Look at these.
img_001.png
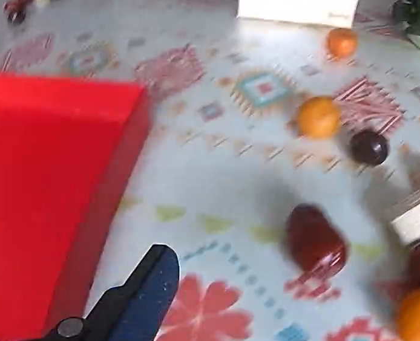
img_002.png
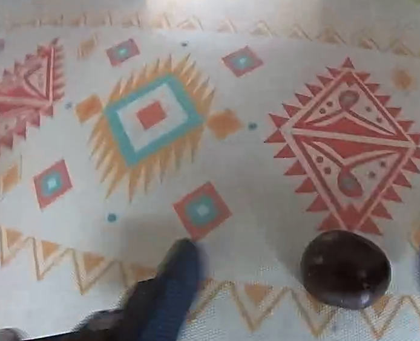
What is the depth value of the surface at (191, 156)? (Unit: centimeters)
roughly 16 cm

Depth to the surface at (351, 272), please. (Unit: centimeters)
roughly 10 cm

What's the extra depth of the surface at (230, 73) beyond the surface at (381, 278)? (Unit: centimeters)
roughly 9 cm

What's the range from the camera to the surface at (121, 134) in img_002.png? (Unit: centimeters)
roughly 17 cm

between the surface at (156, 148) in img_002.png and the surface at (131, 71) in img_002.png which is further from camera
the surface at (131, 71) in img_002.png

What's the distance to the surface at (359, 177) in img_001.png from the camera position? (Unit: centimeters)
roughly 25 cm

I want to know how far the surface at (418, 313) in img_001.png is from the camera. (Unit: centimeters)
roughly 15 cm

